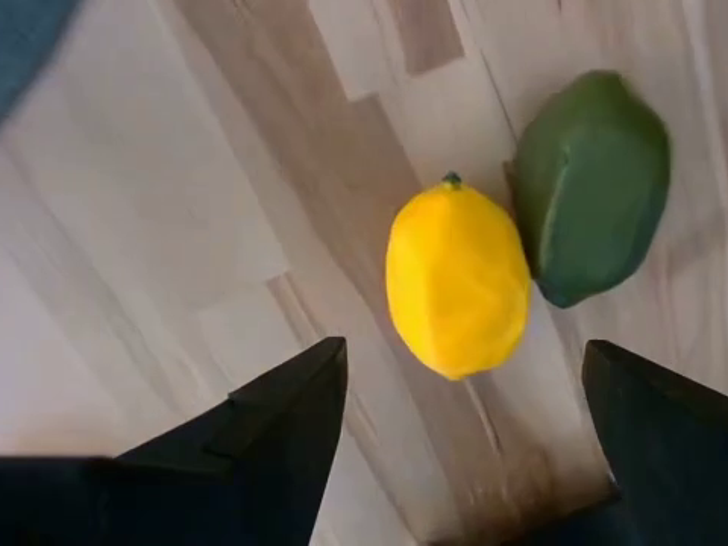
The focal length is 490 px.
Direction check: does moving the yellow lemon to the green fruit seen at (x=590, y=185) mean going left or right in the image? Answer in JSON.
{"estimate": "right"}
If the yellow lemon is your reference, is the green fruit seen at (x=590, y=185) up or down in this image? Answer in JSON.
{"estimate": "up"}
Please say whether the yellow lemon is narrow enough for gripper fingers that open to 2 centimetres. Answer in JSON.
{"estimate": false}
